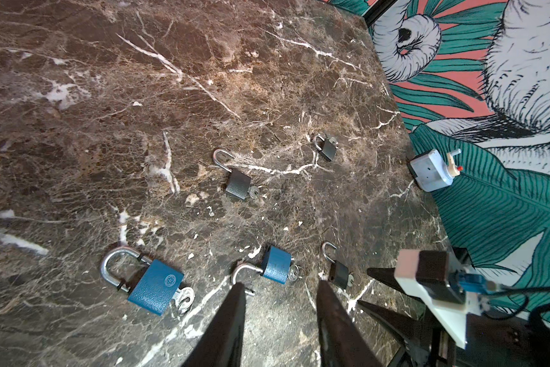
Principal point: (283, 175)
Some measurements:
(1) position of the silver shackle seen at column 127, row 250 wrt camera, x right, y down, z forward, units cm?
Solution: -14.5, 7.2, 20.5
